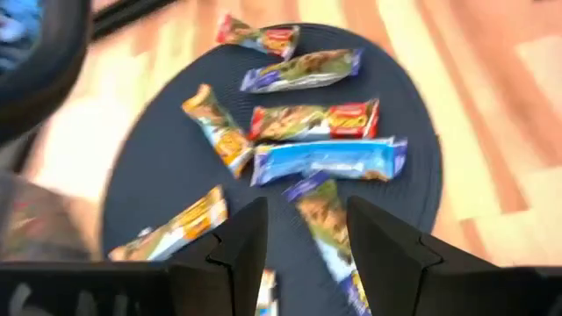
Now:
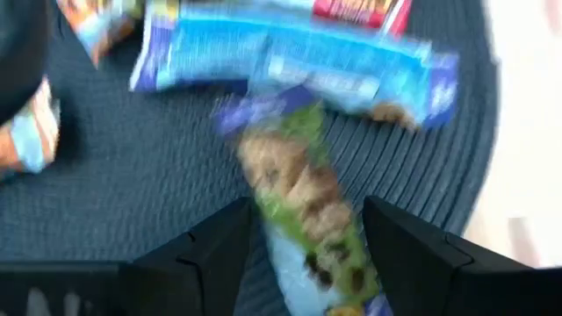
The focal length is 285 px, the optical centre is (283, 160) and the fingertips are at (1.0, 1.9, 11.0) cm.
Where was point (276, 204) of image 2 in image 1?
[319, 227]
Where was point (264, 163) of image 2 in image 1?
[310, 210]
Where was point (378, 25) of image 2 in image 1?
[362, 134]
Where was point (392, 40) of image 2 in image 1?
[369, 139]
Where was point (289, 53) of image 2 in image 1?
[319, 156]
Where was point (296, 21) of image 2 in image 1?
[321, 141]
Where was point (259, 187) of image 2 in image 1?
[310, 221]
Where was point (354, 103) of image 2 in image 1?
[354, 173]
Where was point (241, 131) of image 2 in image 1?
[298, 197]
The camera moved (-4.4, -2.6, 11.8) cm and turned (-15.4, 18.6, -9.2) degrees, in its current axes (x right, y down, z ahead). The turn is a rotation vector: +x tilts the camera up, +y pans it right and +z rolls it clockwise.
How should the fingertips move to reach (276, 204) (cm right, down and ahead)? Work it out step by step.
Match in image 1: (319, 227)
Lens distortion: small
With the camera's turn undone = (319, 227) rotated by (15.4, -18.6, 9.2) degrees = (221, 147)
Disparity in y = 147 - 204 = -57 px
Pixels from centre = 147 - 160 = -13 px
Depth = (focal length * move down - pixels from centre * move ahead) / disparity = (285 * (-2.6) - (-13) * 11.8) / (-57) = (-741 - (-153.4)) / (-57) = -587.6 / (-57) = 10.3 cm
Right of the camera = (x - centre x) * depth / focal length = (276 - 283) * 10.3 / 285 = -0.3 cm
Down from the camera = (y - centre y) * depth / focal length = (204 - 160) * 10.3 / 285 = 1.6 cm
From the fingertips = (right, down, depth) - fingertips = (-0.3, 1.6, 10.3) - (1.0, 1.9, 11.0) = (-1.3, -0.3, -0.7) cm
If I closed now, would that point be between the fingertips? yes
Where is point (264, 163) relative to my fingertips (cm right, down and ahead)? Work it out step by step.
Match in image 1: (310, 210)
Lens distortion: small
With the camera's turn undone = (310, 210) rotated by (15.4, -18.6, 9.2) degrees = (214, 129)
Disparity in x = 214 - 264 = -50 px
Pixels from centre = 214 - 283 = -69 px
Depth = (focal length * move right - pixels from centre * move ahead) / disparity = (285 * (-4.4) - (-69) * 11.8) / (-50) = (-1254 - (-814.2)) / (-50) = -439.8 / (-50) = 8.8 cm
Right of the camera = (x - centre x) * depth / focal length = (264 - 283) * 8.8 / 285 = -0.6 cm
Down from the camera = (y - centre y) * depth / focal length = (163 - 160) * 8.8 / 285 = 0.1 cm
From the fingertips = (right, down, depth) - fingertips = (-0.6, 0.1, 8.8) - (1.0, 1.9, 11.0) = (-1.6, -1.8, -2.2) cm
If I closed now, would that point be between the fingertips? no
